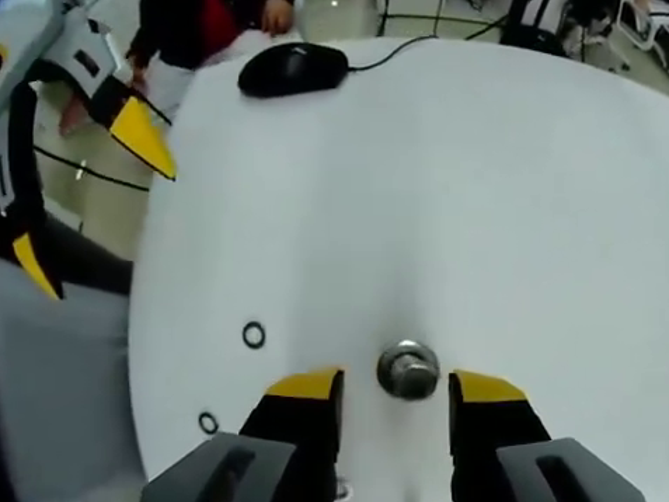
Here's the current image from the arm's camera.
The camera sees the bolt @ x=406, y=369 at a depth of 11.4 cm.
Going straight from the bolt @ x=406, y=369 to the surface at x=466, y=299 covers 8.8 cm.
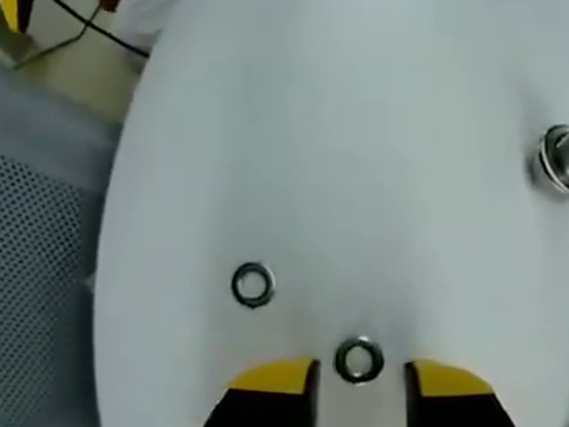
The camera sees the surface at x=210, y=156 at a depth of 16.3 cm.
Going straight from the surface at x=509, y=152 to the surface at x=123, y=360 covers 21.4 cm.
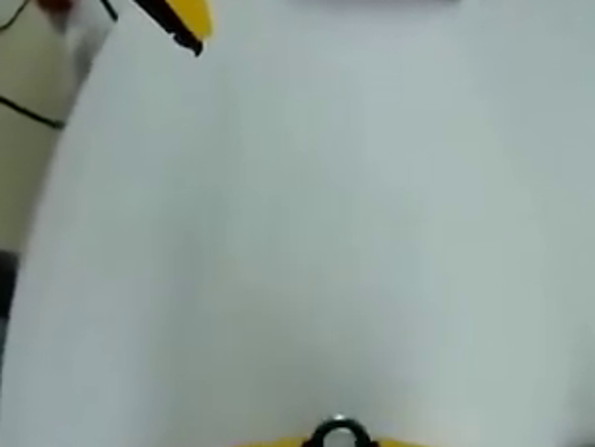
The camera sees the surface at x=83, y=87 at a depth of 19.4 cm.
Going straight from the surface at x=205, y=325 to the surface at x=83, y=87 covers 14.7 cm.
